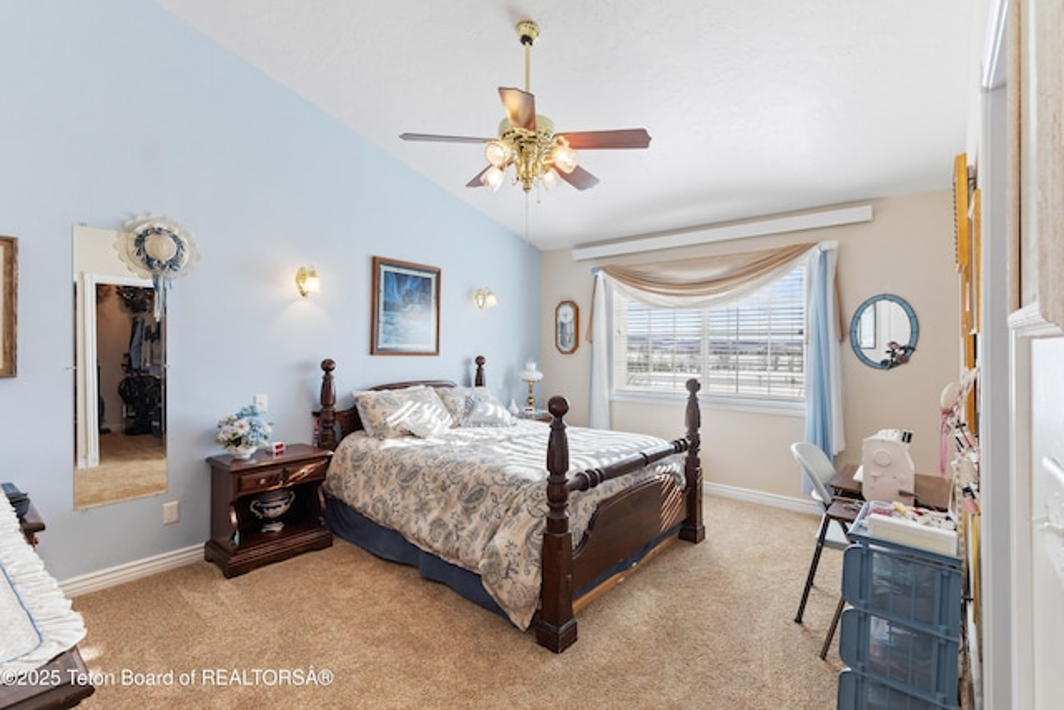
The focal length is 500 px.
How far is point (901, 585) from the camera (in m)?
1.560
